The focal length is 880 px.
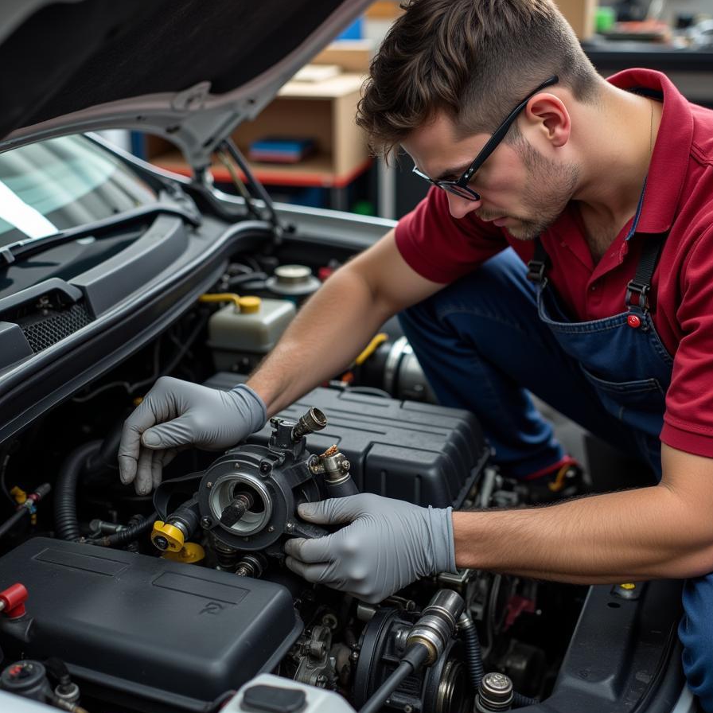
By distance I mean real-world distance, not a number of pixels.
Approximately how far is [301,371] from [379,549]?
503mm

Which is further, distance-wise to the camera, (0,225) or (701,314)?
(0,225)

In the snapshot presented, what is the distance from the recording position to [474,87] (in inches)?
47.7

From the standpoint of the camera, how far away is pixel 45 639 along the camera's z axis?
1.00 metres

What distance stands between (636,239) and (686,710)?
2.14ft

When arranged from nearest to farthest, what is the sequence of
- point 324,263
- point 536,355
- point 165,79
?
point 165,79 → point 536,355 → point 324,263

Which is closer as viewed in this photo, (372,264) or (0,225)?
(0,225)

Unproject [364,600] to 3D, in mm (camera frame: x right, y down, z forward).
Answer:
(10, 320, 1162)

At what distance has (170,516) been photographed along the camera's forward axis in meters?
1.15

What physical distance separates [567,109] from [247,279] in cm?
85

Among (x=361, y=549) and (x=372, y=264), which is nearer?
(x=361, y=549)

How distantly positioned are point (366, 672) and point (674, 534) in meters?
0.42

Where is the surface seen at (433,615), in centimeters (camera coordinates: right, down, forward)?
(9, 32, 109)

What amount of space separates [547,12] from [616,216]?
332 mm

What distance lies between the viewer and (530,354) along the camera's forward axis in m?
1.68

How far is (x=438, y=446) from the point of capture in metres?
1.32

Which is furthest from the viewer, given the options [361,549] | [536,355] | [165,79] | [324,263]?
[324,263]

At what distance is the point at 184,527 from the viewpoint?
1.14 m

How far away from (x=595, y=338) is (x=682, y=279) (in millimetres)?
205

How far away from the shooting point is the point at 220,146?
1.90m

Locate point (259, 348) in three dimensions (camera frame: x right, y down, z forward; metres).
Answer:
(-0.18, -0.01, 1.67)

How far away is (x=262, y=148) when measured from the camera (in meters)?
3.61

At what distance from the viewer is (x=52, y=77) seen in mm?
835
